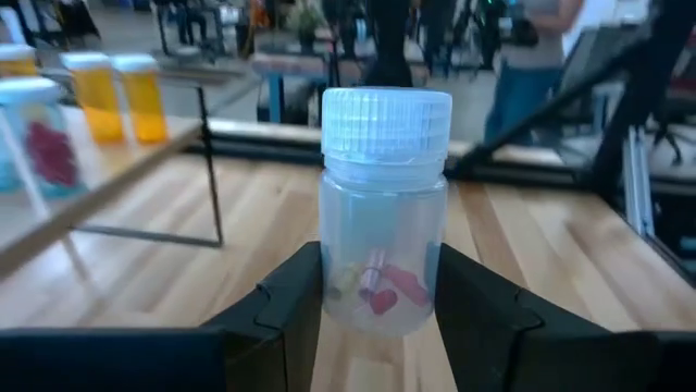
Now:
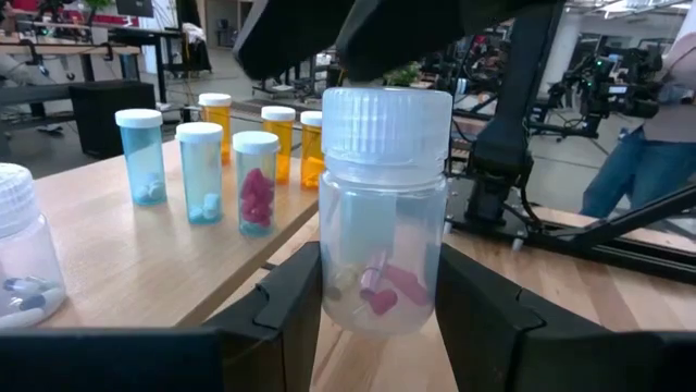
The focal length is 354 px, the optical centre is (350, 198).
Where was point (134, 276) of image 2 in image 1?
out of view
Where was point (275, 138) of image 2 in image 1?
[51, 84]
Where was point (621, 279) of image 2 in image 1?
[495, 195]
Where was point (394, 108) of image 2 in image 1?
moved
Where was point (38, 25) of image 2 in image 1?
out of view
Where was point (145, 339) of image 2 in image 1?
on the gripper
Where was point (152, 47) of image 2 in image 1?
[12, 11]
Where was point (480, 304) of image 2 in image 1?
on the gripper
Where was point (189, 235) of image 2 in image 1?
out of view
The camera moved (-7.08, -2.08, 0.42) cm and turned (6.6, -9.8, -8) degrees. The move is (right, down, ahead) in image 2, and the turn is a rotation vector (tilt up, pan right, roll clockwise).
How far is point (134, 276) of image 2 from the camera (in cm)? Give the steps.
In image 1: out of view, so can't triangulate
Depth ≈ 17.7 cm
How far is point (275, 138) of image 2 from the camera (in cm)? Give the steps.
In image 1: (51, 84)
Lens distortion: small
Without the rotation = (51, 84) rotated by (-6.6, 9.8, 8) degrees = (162, 107)
Disparity in x = 162 - 275 = -113 px
Pixels from centre = 162 - 350 = -188 px
Depth = (focal length · move right - pixels from centre · move ahead) / disparity = (354 · (-7.08) - (-188) · 0.42) / (-113) = (-2506.32 - (-78.96)) / (-113) = -2427.36 / (-113) = 21.5 cm
